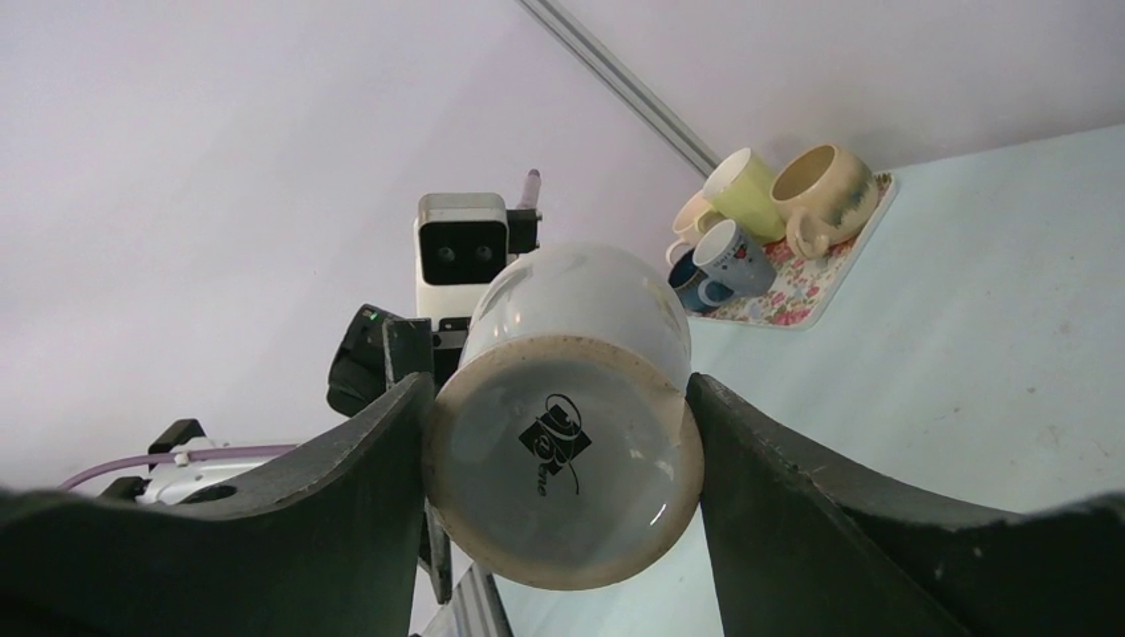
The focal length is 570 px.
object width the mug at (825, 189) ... 10.0 centimetres.
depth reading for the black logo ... 12.3 centimetres.
